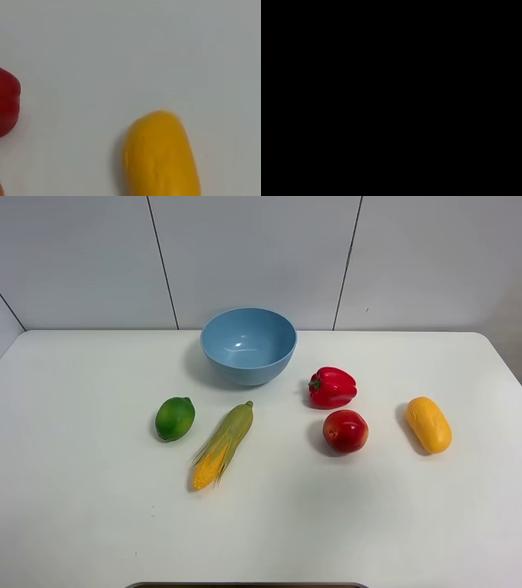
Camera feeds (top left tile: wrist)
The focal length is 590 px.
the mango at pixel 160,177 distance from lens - 18.5 inches
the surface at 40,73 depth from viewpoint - 23.9 inches
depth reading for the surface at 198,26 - 25.1 inches
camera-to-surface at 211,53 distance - 24.1 inches
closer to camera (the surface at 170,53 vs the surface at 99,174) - the surface at 99,174
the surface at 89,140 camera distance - 21.7 inches
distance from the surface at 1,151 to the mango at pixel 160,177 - 6.4 inches
